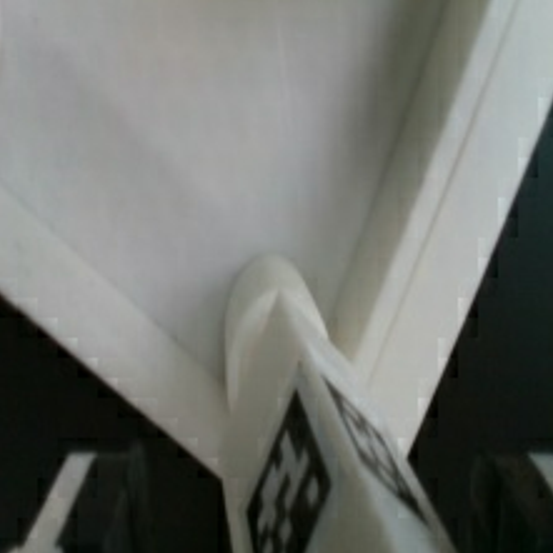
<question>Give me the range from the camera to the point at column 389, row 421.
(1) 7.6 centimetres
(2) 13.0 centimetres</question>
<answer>2</answer>
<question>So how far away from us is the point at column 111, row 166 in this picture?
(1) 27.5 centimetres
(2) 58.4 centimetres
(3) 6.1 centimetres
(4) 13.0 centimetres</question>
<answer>4</answer>
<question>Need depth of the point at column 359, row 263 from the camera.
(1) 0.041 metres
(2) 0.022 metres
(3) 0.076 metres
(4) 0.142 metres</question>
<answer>4</answer>
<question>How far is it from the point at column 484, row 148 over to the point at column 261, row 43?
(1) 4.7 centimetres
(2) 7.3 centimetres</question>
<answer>2</answer>
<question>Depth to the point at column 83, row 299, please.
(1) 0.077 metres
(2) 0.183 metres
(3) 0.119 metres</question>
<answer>3</answer>
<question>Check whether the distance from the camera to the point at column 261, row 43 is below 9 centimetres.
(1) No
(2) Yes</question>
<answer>1</answer>
